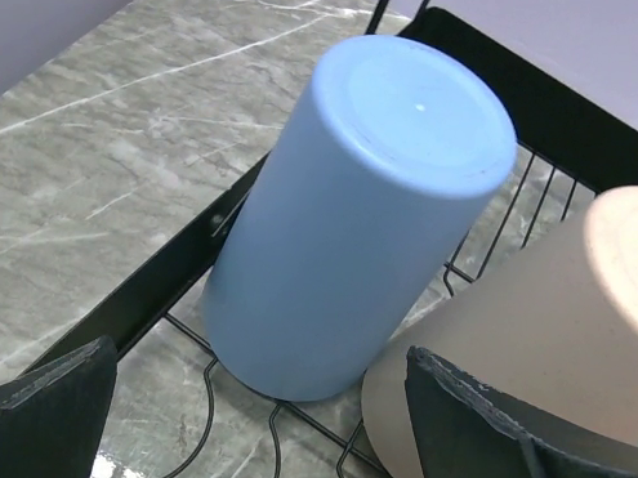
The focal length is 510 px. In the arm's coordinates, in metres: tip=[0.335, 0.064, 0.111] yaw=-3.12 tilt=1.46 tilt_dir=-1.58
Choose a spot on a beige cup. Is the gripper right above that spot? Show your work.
Beige cup: pixel (539, 357)
Where the gripper would land: (209, 446)
Offset right in the picture ≈ 0.073 m
Offset up in the picture ≈ -0.005 m (as if seen from straight overhead; perspective puts the point's pixel above the landing spot)
Picture right, in the arm's axes = (cos(yaw), sin(yaw)) = (cos(-3.12), sin(-3.12)) = (-1.000, -0.022)
Picture up, in the arm's axes = (-sin(yaw), cos(yaw)) = (0.022, -1.000)
Move = offset right × picture right + offset up × picture up = 0.073 × (-1.000, -0.022) + (-0.005) × (0.022, -1.000) = (-0.073, 0.003) m
Target = tip + move = (0.335, 0.064) + (-0.073, 0.003) = (0.262, 0.067) m
Distance to move = √((-0.073)² + 0.003²) = 0.073 m
Lined up (within 0.02 m)? 0.073 ≥ 0.02, so no
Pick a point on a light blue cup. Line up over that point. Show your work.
Light blue cup: pixel (352, 215)
Where the gripper would land: (209, 446)
Offset right in the picture ≈ 0.015 m
Offset up in the picture ≈ 0.024 m
Picture right, in the arm's axes = (cos(yaw), sin(yaw)) = (cos(-3.12), sin(-3.12)) = (-1.000, -0.022)
Picture up, in the arm's axes = (-sin(yaw), cos(yaw)) = (0.022, -1.000)
Move = offset right × picture right + offset up × picture up = 0.015 × (-1.000, -0.022) + 0.024 × (0.022, -1.000) = (-0.014, -0.024) m
Target = tip + move = (0.335, 0.064) + (-0.014, -0.024) = (0.321, 0.040) m
Distance to move = √((-0.014)² + (-0.024)²) = 0.028 m
Lined up before moving (within 0.02 m)? 0.028 ≥ 0.02, so no
